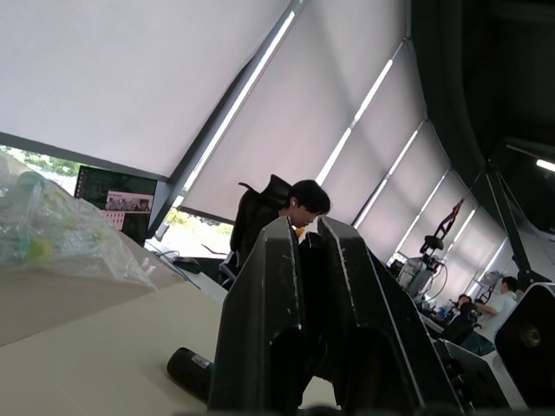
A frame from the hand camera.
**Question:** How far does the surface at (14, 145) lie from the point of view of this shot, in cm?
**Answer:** 83.3 cm.

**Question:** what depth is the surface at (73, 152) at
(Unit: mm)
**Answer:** 1013 mm.

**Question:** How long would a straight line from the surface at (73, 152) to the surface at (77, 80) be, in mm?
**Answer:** 216 mm.

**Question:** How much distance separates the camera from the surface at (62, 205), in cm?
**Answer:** 52.1 cm.

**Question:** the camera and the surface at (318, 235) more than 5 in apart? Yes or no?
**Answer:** No.

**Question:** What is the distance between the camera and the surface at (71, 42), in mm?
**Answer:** 854 mm.

